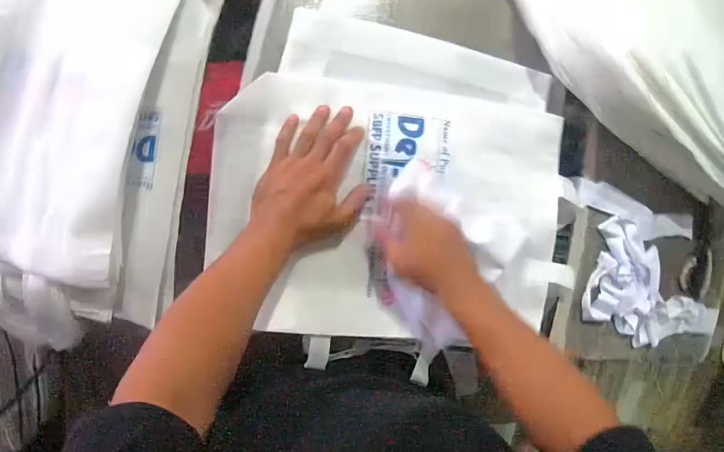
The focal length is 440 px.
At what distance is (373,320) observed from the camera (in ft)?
1.651

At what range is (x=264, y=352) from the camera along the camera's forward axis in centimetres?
53.5

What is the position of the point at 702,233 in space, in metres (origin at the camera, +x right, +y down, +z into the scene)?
(0.578, 0.003, 0.575)

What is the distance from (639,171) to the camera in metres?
0.543

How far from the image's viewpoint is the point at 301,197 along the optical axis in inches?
17.97

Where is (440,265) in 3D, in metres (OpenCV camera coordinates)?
(0.074, 0.037, 0.409)

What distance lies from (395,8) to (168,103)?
288 mm

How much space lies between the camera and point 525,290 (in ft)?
1.682

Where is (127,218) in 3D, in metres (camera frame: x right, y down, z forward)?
(-0.277, -0.012, 0.460)

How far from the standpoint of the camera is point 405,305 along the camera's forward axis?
19.49 inches

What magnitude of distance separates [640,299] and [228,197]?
582mm

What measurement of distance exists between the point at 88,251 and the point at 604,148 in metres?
0.656

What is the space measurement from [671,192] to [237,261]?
624mm

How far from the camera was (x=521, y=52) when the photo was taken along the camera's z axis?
52.4 cm

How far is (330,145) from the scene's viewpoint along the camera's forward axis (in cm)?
47.2

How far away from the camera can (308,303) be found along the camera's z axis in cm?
48.5

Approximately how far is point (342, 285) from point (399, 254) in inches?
3.90
